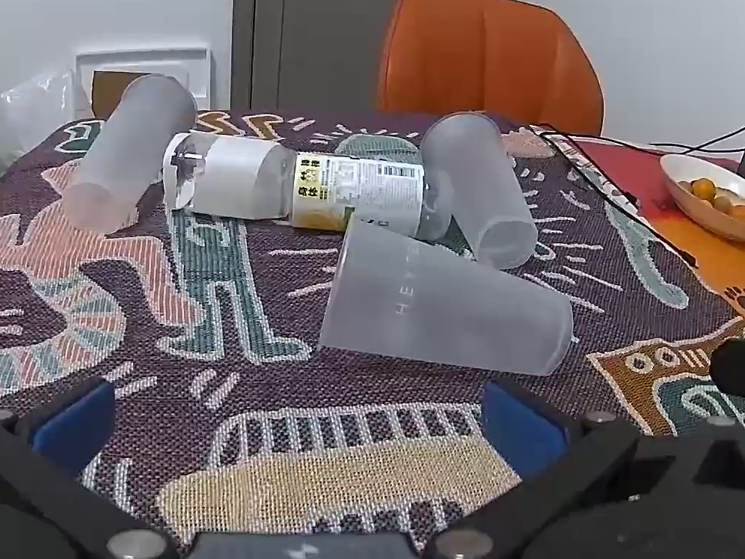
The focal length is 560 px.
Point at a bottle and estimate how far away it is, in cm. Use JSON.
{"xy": [217, 173], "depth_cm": 44.0}
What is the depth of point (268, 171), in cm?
44.1
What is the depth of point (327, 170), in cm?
43.6
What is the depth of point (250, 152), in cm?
44.3
